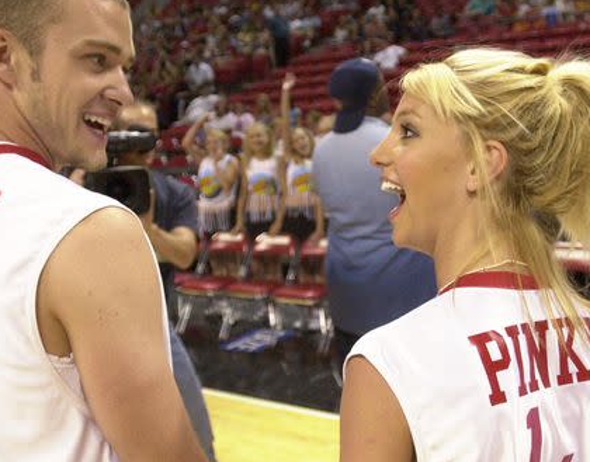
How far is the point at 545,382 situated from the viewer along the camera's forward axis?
1054mm

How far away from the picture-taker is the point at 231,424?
455cm

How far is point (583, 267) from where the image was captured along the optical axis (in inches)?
197

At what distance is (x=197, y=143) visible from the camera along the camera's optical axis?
8964 mm

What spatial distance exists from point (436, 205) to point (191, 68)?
1400 cm

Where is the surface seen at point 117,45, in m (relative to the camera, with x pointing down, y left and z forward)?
(-0.25, 0.24, 1.13)

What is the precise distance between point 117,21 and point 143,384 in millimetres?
507

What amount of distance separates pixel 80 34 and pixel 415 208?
0.51 m

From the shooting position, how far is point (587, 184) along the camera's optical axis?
45.3 inches

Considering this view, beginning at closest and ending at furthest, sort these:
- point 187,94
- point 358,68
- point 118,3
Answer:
point 118,3, point 358,68, point 187,94

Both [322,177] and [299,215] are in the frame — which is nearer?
[322,177]

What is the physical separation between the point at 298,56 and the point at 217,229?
297 inches

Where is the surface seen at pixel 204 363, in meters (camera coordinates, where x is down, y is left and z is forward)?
(0.95, 0.65, 5.91)

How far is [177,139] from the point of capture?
1239 centimetres

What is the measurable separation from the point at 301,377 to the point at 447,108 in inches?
177

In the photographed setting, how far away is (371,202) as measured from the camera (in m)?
2.96

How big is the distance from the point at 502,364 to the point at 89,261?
0.51m

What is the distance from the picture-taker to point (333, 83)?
2.95m

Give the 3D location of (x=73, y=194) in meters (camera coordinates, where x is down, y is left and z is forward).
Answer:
(-0.04, 0.27, 0.99)

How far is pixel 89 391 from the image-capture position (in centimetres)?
96

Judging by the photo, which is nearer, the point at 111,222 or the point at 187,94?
the point at 111,222

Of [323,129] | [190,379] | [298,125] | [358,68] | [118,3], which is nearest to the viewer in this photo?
[118,3]

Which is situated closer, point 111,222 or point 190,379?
point 111,222
